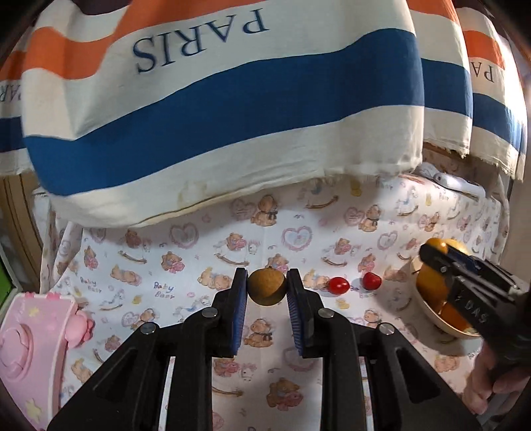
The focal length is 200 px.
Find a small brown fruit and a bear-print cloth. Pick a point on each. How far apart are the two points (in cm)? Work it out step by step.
Small brown fruit: pixel (267, 287), depth ≈ 10.7 cm
Bear-print cloth: pixel (186, 259), depth ≈ 23.4 cm
Offset across the image ≈ 9.8 cm
Depth offset = 23.4 - 10.7 = 12.7 cm
Straight-line distance = √(offset across the image² + depth offset²) = √(9.8² + 12.7²) = 16.0 cm
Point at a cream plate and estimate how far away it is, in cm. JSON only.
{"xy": [428, 310], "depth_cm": 16.7}
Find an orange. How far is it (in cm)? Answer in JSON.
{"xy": [437, 246], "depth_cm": 14.4}
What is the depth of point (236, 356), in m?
0.162
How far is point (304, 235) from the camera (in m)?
0.236
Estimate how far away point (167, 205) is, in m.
0.157
